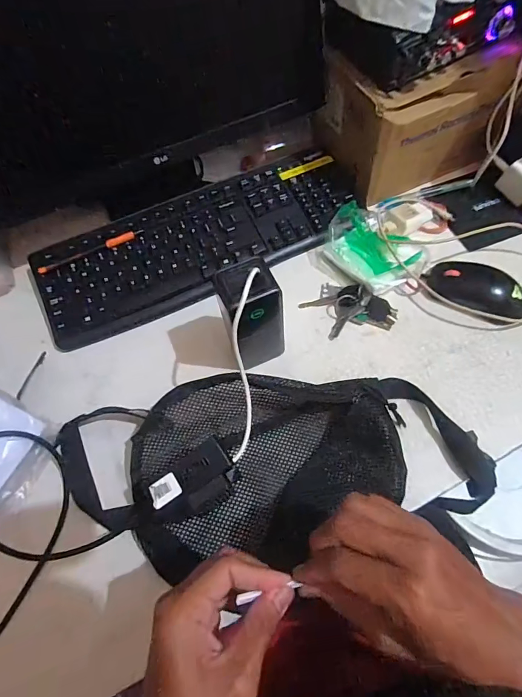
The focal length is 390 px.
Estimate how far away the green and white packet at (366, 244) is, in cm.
49.3
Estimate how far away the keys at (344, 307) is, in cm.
47.0
